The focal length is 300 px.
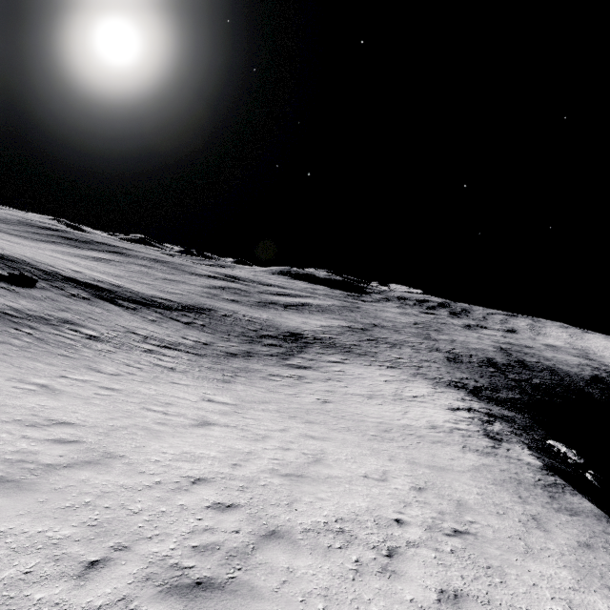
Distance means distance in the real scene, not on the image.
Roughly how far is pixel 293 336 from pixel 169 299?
1755 cm

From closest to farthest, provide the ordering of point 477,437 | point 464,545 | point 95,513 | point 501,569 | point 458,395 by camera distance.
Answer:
point 95,513, point 501,569, point 464,545, point 477,437, point 458,395

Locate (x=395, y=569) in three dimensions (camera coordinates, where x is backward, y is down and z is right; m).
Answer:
(-5.20, 4.51, 1.54)

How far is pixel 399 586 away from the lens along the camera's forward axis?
483 centimetres

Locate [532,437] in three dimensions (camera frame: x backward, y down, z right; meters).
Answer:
(-22.05, 9.61, 16.43)

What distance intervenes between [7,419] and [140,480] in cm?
393

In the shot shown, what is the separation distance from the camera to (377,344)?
46281 millimetres

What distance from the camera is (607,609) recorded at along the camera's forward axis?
5.42m

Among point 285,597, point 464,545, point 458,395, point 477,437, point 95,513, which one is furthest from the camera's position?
point 458,395

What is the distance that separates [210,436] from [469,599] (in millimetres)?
7447

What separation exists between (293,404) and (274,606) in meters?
13.1

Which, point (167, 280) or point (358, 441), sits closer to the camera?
point (358, 441)

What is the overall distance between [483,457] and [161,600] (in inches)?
555

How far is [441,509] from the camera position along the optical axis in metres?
7.94

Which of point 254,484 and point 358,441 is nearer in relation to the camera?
point 254,484

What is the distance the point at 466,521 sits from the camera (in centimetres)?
756

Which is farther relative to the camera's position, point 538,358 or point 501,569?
point 538,358

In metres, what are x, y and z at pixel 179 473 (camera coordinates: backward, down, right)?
(-6.85, 3.78, -2.81)

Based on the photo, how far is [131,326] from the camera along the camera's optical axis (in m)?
25.3

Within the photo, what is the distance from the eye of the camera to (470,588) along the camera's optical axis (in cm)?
516

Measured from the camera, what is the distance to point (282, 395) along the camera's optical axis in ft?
62.0

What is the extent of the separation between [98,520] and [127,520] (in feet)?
1.32

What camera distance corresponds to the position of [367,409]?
18734 mm
